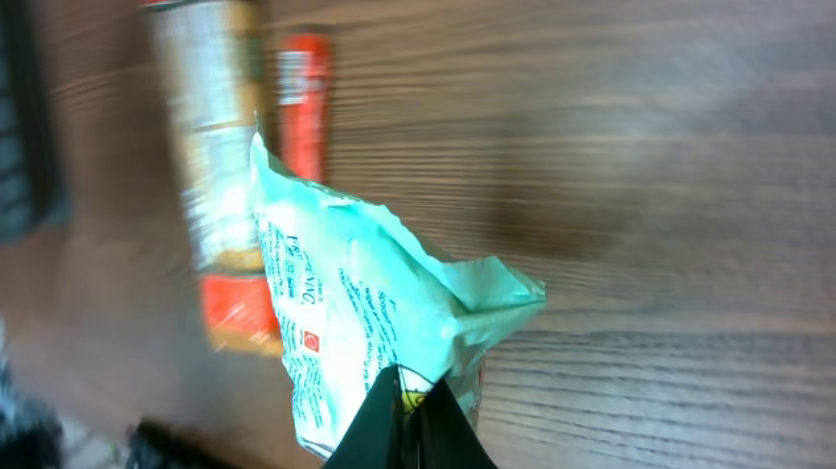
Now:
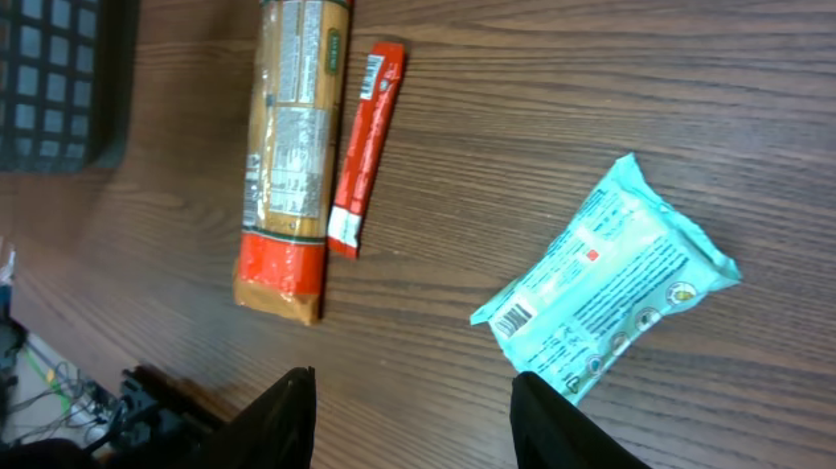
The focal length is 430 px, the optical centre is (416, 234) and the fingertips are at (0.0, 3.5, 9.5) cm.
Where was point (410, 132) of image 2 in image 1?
[352, 132]
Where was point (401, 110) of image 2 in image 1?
[337, 108]
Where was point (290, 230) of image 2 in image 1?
[245, 265]
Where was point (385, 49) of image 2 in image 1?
[305, 42]
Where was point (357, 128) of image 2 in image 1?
[294, 138]
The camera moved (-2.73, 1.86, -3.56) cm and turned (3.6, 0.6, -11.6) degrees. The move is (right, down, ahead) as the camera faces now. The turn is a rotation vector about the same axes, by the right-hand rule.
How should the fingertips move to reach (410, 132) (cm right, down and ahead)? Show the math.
In image 1: (352, 132)
Lens distortion: small
Without the rotation = (352, 132) rotated by (-3.6, -0.6, 11.6) degrees = (367, 149)
Disparity in x = 367 - 410 = -43 px
Pixels from centre = 367 - 416 = -49 px
Depth = (focal length * move right - pixels from centre * move ahead) / disparity = (430 * (-2.73) - (-49) * (-3.56)) / (-43) = (-1173.9 - 174.44) / (-43) = -1348.34 / (-43) = 31.4 cm
Right of the camera = (x - centre x) * depth / focal length = (410 - 416) * 31.4 / 430 = -0.4 cm
Down from the camera = (y - centre y) * depth / focal length = (132 - 234) * 31.4 / 430 = -7.4 cm
Offset = (right, down, depth) - fingertips = (-0.4, -7.4, 31.4) - (0.0, 3.5, 9.5) = (-0.4, -10.9, 21.9) cm
Between the fingers? no
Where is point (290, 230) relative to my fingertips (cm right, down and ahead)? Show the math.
In image 1: (245, 265)
Lens distortion: small
Without the rotation = (245, 265) rotated by (-3.6, -0.6, 11.6) degrees = (234, 256)
Disparity in x = 234 - 290 = -56 px
Pixels from centre = 234 - 416 = -182 px
Depth = (focal length * move right - pixels from centre * move ahead) / disparity = (430 * (-2.73) - (-182) * (-3.56)) / (-56) = (-1173.9 - 647.92) / (-56) = -1821.82 / (-56) = 32.5 cm
Right of the camera = (x - centre x) * depth / focal length = (290 - 416) * 32.5 / 430 = -9.5 cm
Down from the camera = (y - centre y) * depth / focal length = (230 - 234) * 32.5 / 430 = -0.3 cm
Offset = (right, down, depth) - fingertips = (-9.5, -0.3, 32.5) - (0.0, 3.5, 9.5) = (-9.5, -3.8, 23.0) cm
Between the fingers? no
